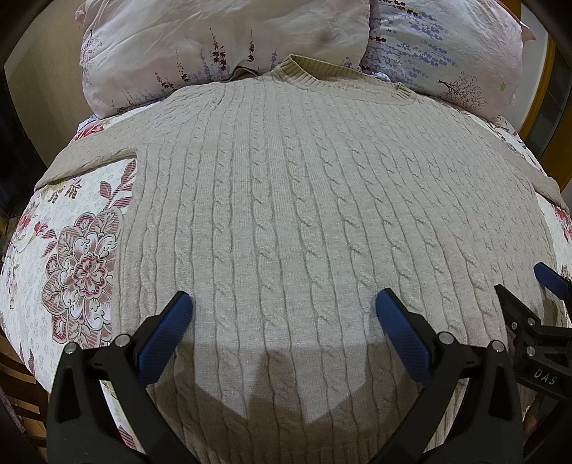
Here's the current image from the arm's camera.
### Measure how far the surface at x=193, y=259 and the surface at x=108, y=210 are from each other. Give it in cm. Just the number.
12.2

### Of the surface at x=151, y=321 and the surface at x=350, y=344, which is a longer way from the camera?
surface at x=350, y=344

### how far away is the surface at x=108, y=210 from the camera in this shot
Give it in cm. Just the number.
16.0

### Does the camera see the surface at x=220, y=266 from a shorter distance than the surface at x=285, y=116? (Y/N)
Y

